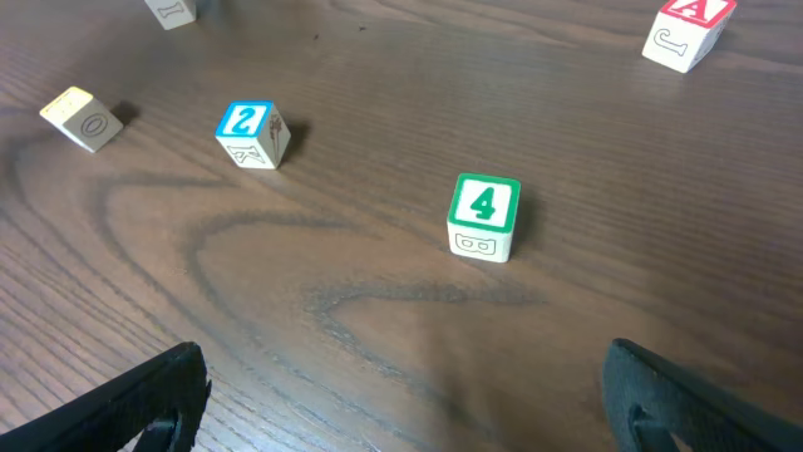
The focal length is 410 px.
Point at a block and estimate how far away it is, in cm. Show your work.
Location: (483, 209)
Endpoints: (475, 258), (489, 176)
Size in pixels = √((489 - 475)² + (258 - 176)²) = 83 px
Actual size ≈ 4.1 cm
Distance = focal length × actual size / size in pixels = 410 × 4.1 / 83 = 20.3 cm
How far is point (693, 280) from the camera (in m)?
0.184
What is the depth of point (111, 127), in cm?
30.3
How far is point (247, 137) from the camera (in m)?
0.235
